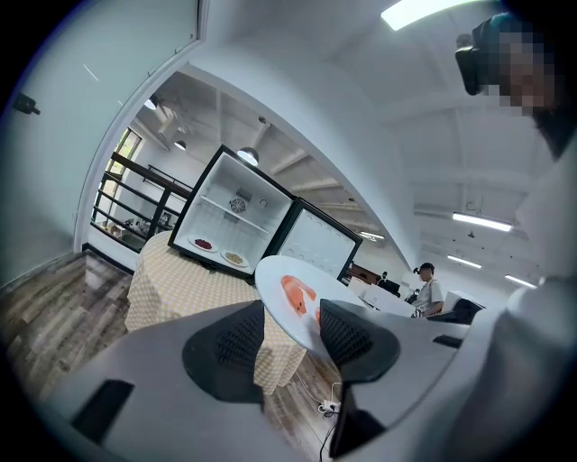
0.06 m — is the point at [290, 327] closer than that to the camera?
No

How much distance separates the camera from the point at [390, 304]?
Around 1.20 m

Tell me whether the point at [284, 208] is closer to the camera than the point at [367, 187].
Yes

If I drew a straight line from the point at [390, 304] to the point at [284, 208], how long would it be?
Around 1.57 m

For the point at [346, 207] and the point at [347, 261], which is farther from the camera?
The point at [346, 207]

